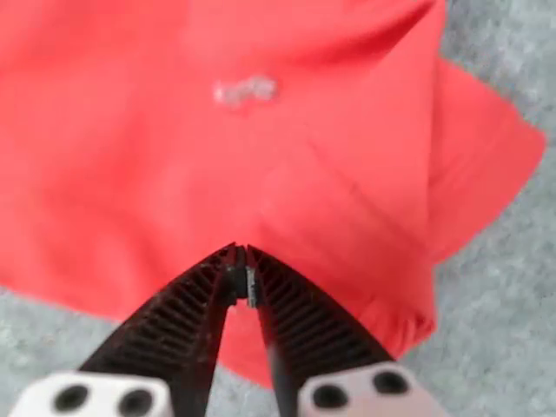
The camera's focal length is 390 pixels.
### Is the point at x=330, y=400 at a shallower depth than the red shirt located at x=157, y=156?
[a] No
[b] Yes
[b]

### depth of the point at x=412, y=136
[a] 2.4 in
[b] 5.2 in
[b]

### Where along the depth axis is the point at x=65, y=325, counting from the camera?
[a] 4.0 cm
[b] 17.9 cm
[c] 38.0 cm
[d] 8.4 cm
[b]

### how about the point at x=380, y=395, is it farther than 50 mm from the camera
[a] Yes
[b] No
[a]

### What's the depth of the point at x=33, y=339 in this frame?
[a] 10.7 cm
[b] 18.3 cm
[b]

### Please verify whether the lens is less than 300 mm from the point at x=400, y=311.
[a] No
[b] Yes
[b]

